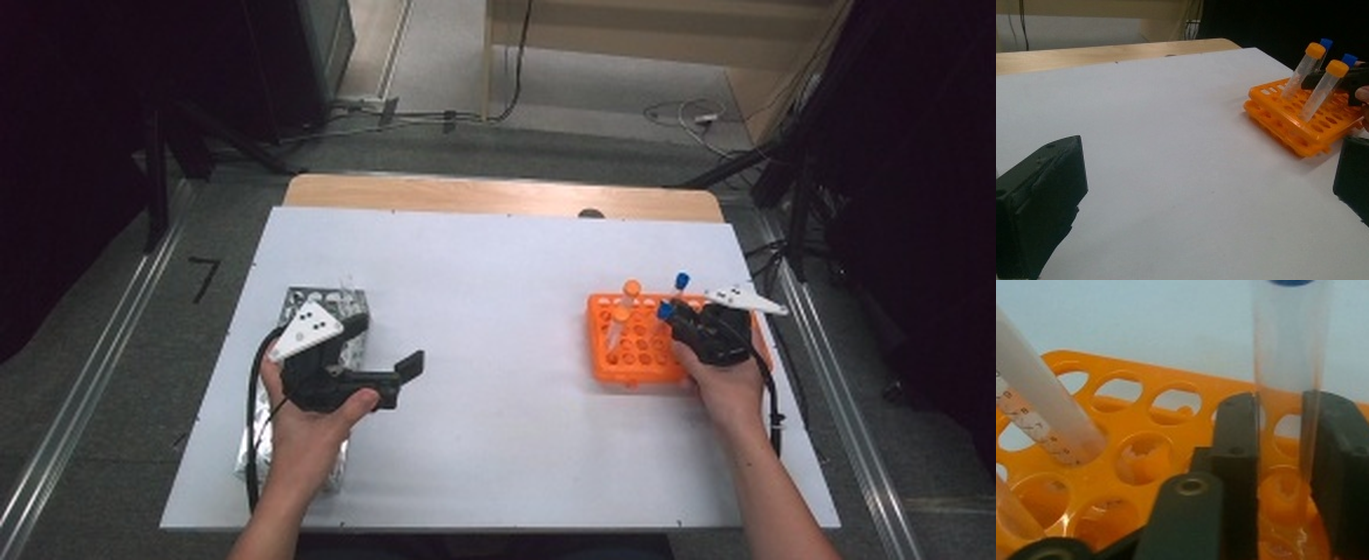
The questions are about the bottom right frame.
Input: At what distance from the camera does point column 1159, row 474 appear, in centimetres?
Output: Depth: 11.8 centimetres.
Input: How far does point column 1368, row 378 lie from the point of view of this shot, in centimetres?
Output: 18.3 centimetres.
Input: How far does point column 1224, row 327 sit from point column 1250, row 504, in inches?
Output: Roughly 6.6 inches in a straight line.
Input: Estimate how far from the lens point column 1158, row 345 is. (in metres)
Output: Roughly 0.231 metres from the viewpoint.
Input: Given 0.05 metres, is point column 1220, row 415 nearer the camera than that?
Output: no
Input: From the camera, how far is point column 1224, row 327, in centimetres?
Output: Roughly 23.0 centimetres.
